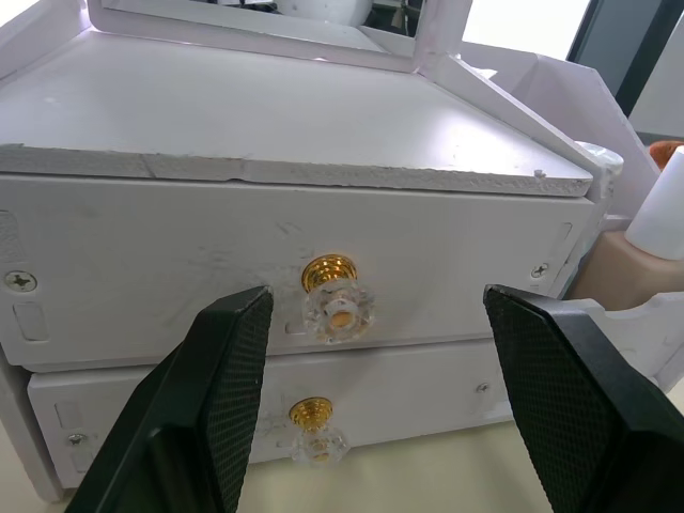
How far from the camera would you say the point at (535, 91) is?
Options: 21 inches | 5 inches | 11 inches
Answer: 11 inches
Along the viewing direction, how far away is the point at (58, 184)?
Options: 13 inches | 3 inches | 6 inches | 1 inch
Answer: 3 inches
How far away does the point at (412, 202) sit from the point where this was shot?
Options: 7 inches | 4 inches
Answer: 4 inches
